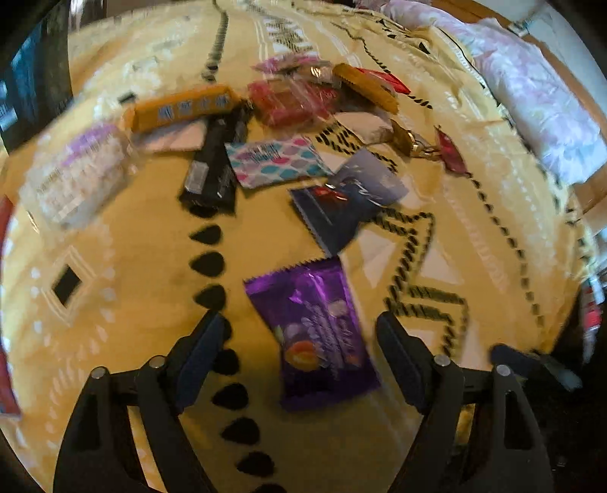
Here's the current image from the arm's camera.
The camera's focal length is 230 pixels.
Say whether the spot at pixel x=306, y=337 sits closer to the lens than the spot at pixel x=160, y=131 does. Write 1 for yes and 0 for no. 1
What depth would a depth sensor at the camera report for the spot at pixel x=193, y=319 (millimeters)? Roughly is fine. 102 millimeters.
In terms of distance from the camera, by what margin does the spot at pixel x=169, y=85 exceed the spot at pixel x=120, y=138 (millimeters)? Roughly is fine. 56 millimeters.
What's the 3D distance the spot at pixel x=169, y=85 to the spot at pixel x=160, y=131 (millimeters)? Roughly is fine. 99 millimeters.
